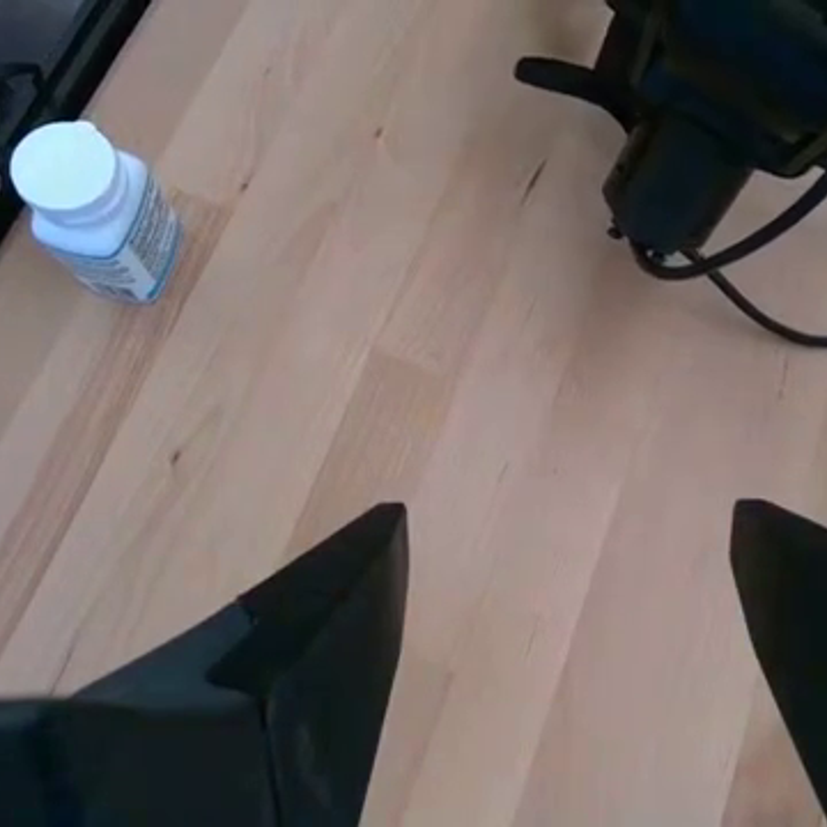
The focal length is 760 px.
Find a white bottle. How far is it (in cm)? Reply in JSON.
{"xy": [104, 221], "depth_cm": 31.1}
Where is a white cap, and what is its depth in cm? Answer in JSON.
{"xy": [63, 164], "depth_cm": 29.8}
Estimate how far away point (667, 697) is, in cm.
35.8
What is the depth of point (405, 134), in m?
0.411
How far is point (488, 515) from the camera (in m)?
0.368
